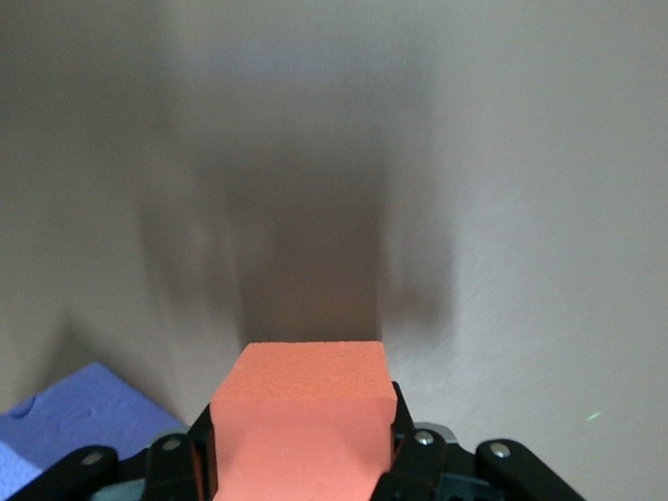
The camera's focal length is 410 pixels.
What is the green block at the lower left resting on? The block at the lower left is blue, not green, and it rests on a plain grey surface.
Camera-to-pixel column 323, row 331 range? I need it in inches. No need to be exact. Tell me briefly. It's roughly 7 in from the lens.
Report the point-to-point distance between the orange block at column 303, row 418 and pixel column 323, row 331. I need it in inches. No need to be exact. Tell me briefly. 3 in
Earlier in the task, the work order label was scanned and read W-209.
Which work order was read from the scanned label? W-209
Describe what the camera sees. A black gripper with visible screws reaches in from the bottom edge, with an orange block between its fingers. A blue block sits at the lower left, partly out of frame. The rest of the view is a plain, slightly shiny grey surface with soft shadows and reflections.
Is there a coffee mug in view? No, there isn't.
